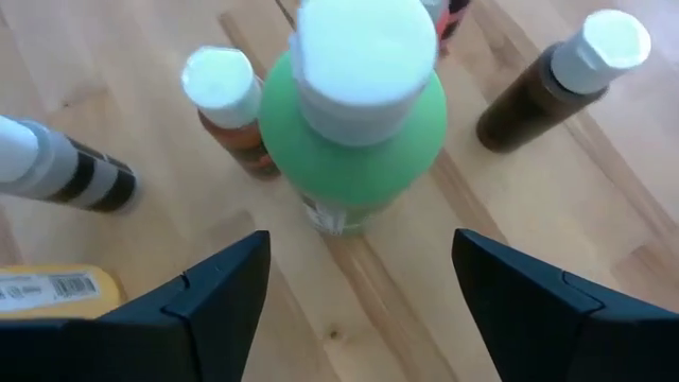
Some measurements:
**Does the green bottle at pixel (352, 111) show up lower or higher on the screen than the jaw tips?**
The green bottle at pixel (352, 111) is higher in the photo.

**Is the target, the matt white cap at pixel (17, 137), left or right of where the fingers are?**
Easy: left.

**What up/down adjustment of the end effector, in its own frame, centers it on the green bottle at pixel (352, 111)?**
Moving 4.7 cm up aligns it.

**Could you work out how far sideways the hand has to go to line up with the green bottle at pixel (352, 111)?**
It comes to 0.8 cm to the left.

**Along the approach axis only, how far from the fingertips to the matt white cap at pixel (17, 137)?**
About 3.9 cm.

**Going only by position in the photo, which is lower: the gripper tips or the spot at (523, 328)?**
In the photo, the spot at (523, 328) appears lower than the gripper tips.

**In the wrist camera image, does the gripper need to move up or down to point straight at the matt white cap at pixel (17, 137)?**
The answer is up.

